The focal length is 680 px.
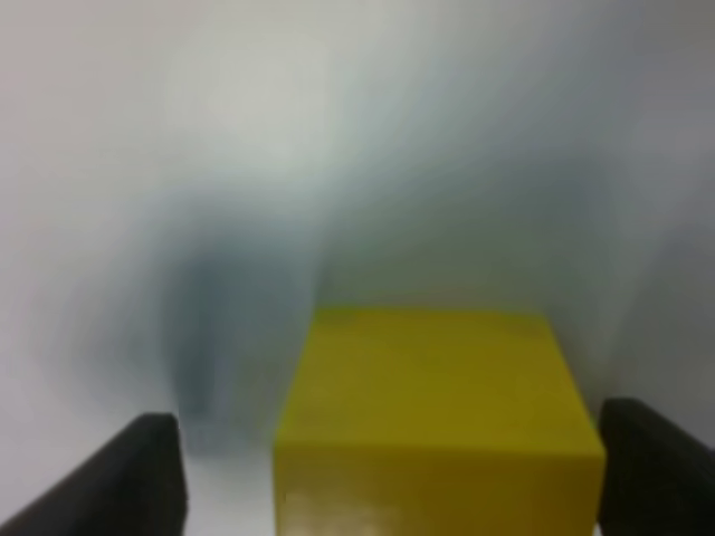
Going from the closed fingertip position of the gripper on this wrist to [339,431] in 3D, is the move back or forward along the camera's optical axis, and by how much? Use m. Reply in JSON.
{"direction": "back", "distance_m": 0.026}

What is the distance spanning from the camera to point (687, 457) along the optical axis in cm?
9.4

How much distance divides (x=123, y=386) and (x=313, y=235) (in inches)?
2.03

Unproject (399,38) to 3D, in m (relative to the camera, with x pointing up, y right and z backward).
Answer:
(0.038, 0.006, -0.111)

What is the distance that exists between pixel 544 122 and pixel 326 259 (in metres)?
0.04

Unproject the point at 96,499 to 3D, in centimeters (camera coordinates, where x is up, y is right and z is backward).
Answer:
(-3.0, -3.4, -8.8)

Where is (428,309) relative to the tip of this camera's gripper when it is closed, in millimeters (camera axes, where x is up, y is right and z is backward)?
(22, 11, -10)

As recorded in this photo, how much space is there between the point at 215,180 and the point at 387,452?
0.06 meters

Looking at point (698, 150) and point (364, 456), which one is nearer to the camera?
point (364, 456)

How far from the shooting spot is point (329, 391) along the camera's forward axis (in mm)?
103

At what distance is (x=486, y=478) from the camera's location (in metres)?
0.09

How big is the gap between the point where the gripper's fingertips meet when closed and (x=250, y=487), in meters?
0.04

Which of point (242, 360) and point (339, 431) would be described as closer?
point (339, 431)

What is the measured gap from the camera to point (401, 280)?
12.8 centimetres

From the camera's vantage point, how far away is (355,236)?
0.407 feet

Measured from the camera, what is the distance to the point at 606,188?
0.12 meters

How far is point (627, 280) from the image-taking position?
125mm

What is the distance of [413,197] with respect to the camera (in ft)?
0.40

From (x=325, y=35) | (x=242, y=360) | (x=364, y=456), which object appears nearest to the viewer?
(x=364, y=456)

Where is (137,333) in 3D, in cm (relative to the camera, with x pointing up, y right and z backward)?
(-1.3, -4.4, -13.4)

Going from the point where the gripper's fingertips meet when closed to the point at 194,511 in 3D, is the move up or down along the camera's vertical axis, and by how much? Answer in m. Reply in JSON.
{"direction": "down", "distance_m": 0.022}

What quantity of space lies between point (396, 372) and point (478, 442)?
21mm

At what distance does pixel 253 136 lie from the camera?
119 mm

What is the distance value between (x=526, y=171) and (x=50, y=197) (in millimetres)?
86

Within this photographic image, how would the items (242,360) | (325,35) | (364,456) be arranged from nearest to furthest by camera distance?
(364,456) < (325,35) < (242,360)

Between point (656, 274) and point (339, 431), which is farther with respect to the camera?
point (656, 274)
